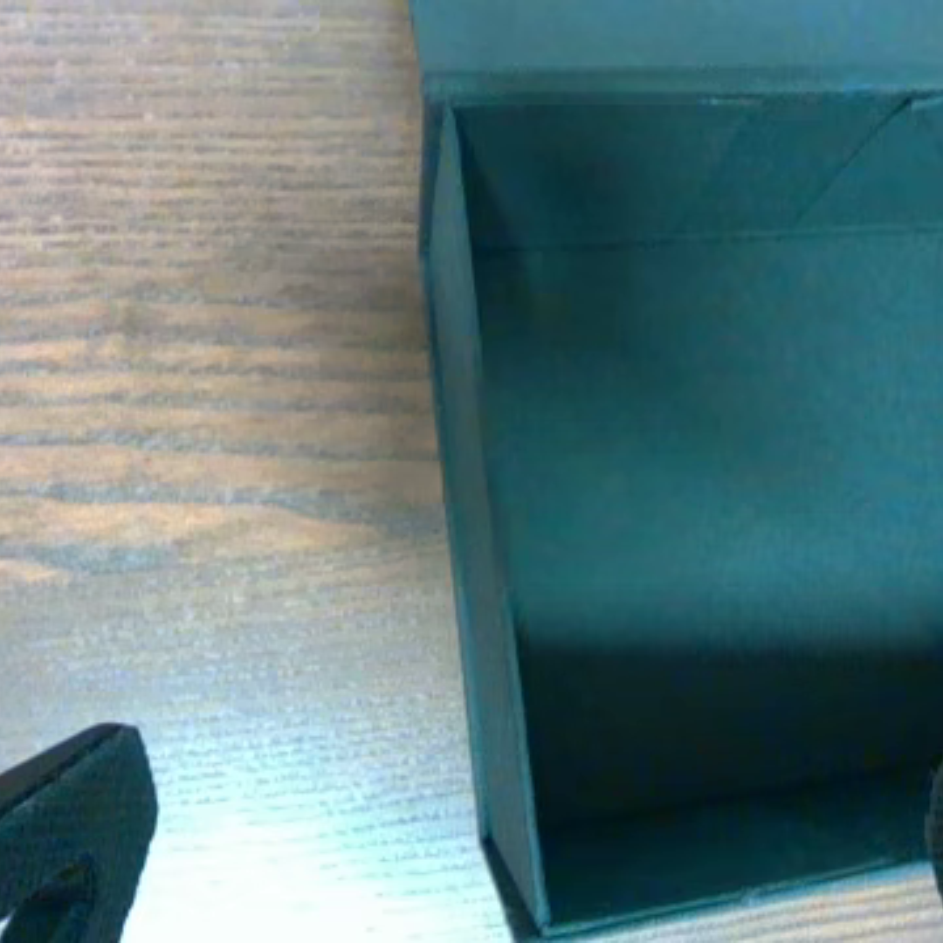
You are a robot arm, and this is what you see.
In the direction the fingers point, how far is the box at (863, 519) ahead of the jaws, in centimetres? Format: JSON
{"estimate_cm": 16.7}
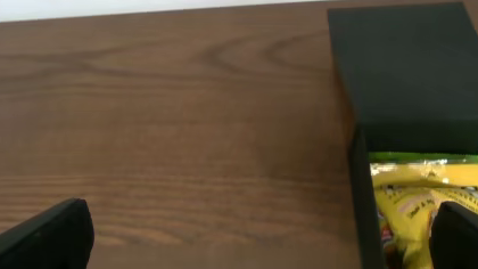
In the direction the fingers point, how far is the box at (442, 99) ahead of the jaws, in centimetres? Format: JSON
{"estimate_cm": 26.3}
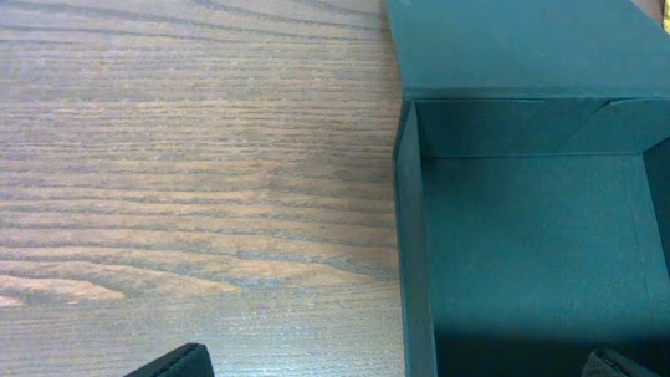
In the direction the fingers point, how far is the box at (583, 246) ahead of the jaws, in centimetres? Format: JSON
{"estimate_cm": 18.3}
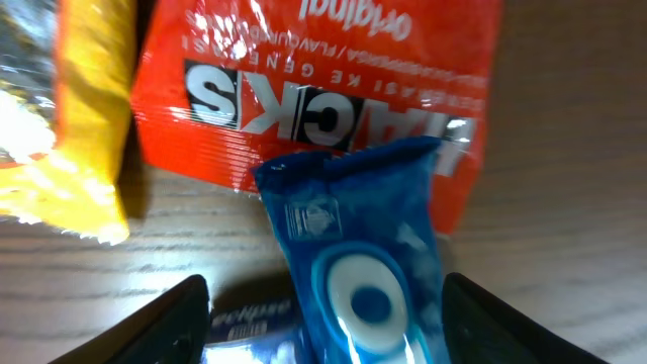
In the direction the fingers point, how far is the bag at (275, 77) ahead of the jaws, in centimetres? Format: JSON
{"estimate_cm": 2.2}
